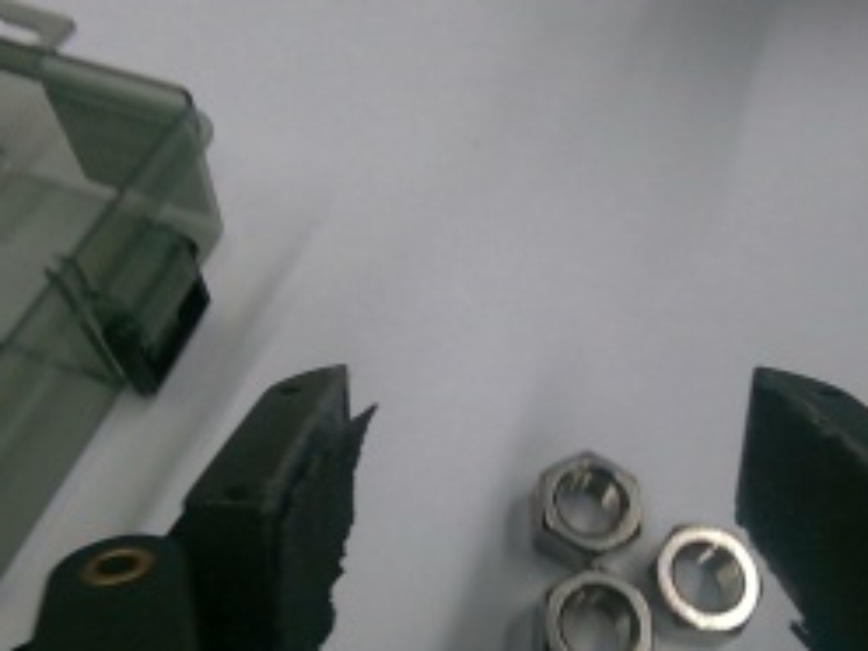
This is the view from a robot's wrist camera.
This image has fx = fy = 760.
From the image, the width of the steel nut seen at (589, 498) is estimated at 0.02 m.
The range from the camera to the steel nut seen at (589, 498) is 0.16 m.
